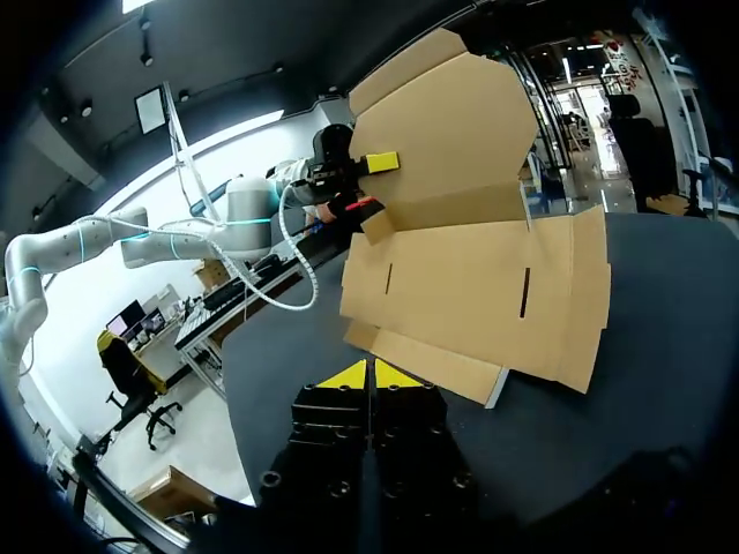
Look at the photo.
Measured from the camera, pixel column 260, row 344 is 485mm away.
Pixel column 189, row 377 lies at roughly 2314mm from the camera.
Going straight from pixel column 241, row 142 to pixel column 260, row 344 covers 3481mm.
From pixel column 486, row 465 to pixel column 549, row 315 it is 126mm.
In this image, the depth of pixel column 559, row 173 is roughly 1711mm.
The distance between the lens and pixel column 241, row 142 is 2747mm.
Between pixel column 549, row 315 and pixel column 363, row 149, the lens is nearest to pixel column 549, row 315.
